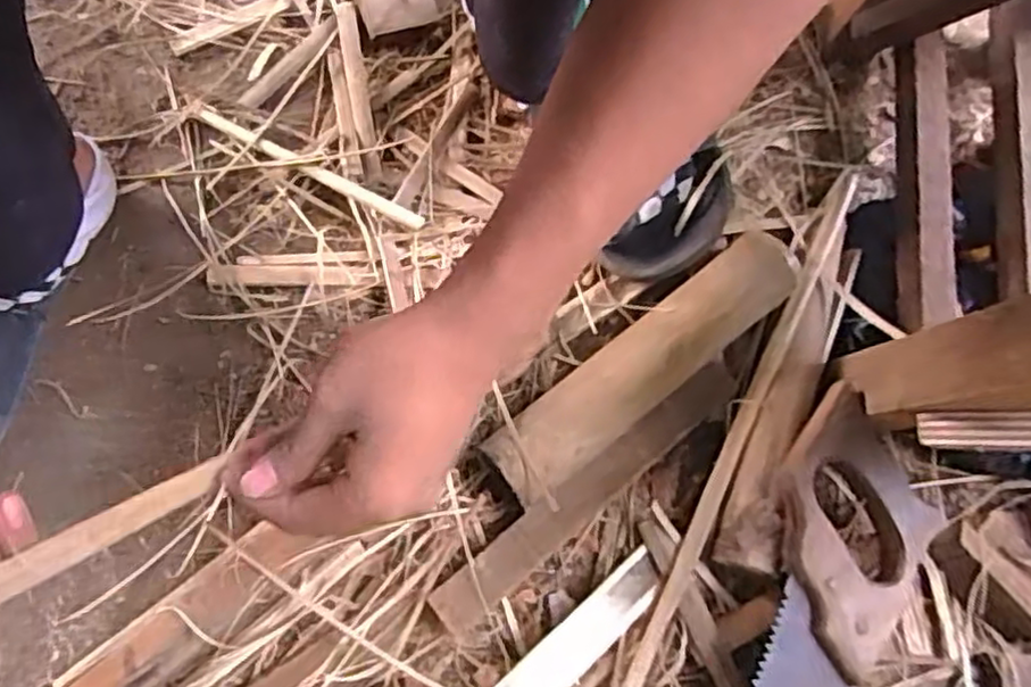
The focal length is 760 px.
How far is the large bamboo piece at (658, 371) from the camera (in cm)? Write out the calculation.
Opposite edges: (503, 479), (785, 252)
Real span ~ 23.6 cm
Span in pixels = sqrt((785 - 503)**2 + (479 - 252)**2) = 362 px
Distance from the camera = focal length * real span / span in pixels = 760 * 23.6 / 362 = 49.5 cm
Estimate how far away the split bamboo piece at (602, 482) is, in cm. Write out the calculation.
Opposite edges: (441, 623), (728, 368)
Real span ~ 24.8 cm
Span in pixels = sqrt((728 - 441)**2 + (623 - 368)**2) = 384 px
Distance from the camera = focal length * real span / span in pixels = 760 * 24.8 / 384 = 49.1 cm
